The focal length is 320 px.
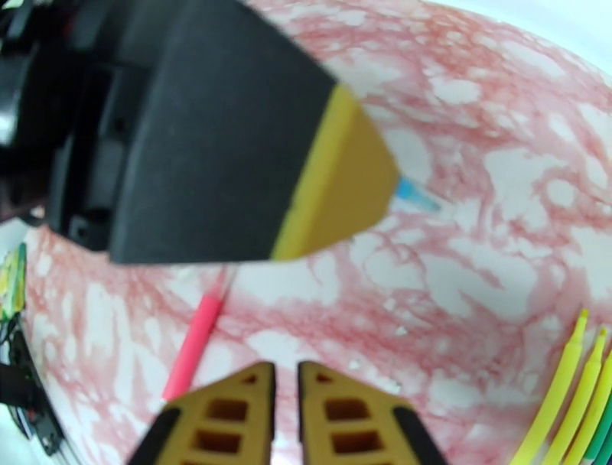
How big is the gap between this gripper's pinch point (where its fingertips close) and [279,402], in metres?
0.124

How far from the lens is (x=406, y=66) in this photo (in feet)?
0.910

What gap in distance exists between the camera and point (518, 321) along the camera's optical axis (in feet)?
0.516

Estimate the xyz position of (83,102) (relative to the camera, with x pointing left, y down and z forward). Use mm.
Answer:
(43, -24, 52)

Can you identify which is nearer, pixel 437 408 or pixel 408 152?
pixel 437 408

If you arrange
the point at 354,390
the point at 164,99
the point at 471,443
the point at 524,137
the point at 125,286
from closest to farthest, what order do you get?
the point at 164,99, the point at 354,390, the point at 471,443, the point at 524,137, the point at 125,286

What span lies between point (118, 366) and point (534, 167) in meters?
0.402

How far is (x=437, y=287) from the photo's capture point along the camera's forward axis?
189mm

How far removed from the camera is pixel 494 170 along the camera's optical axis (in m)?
0.205

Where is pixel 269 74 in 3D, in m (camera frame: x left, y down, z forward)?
(0.003, -0.024, 0.049)

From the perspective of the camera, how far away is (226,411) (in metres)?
0.071

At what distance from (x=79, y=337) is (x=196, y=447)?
314 mm

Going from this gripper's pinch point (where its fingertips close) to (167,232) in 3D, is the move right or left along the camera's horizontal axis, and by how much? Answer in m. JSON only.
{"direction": "left", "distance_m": 0.024}

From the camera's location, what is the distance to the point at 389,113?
0.259 m

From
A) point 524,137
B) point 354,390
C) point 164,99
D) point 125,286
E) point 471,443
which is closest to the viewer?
point 164,99

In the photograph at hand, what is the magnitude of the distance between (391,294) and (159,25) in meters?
0.195

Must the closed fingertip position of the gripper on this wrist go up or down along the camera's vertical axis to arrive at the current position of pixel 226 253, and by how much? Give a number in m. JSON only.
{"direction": "up", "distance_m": 0.043}

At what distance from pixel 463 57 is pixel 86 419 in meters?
0.546

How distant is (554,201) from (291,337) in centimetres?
22.5

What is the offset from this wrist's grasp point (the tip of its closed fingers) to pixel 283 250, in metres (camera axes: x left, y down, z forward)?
(0.003, -0.044, -0.032)

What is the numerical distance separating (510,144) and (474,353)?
0.167m

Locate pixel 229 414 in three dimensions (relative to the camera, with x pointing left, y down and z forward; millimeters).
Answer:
(16, 51, 71)

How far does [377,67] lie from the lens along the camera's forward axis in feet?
0.944

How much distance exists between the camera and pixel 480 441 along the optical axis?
0.433 feet

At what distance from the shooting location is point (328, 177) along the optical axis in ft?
0.180

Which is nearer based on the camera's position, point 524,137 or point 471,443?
point 471,443

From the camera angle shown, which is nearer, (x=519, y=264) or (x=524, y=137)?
(x=519, y=264)
